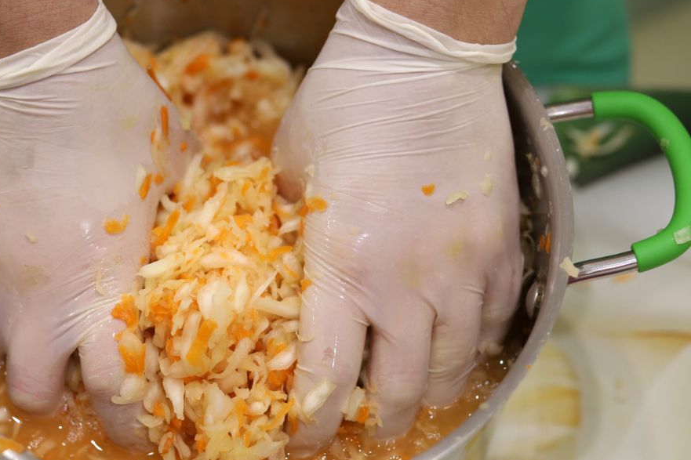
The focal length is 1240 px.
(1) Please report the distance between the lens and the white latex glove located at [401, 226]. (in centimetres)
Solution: 52.5 centimetres
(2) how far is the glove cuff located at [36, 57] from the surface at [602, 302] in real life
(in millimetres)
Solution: 329 millimetres
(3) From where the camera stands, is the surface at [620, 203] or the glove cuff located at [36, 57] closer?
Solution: The glove cuff located at [36, 57]
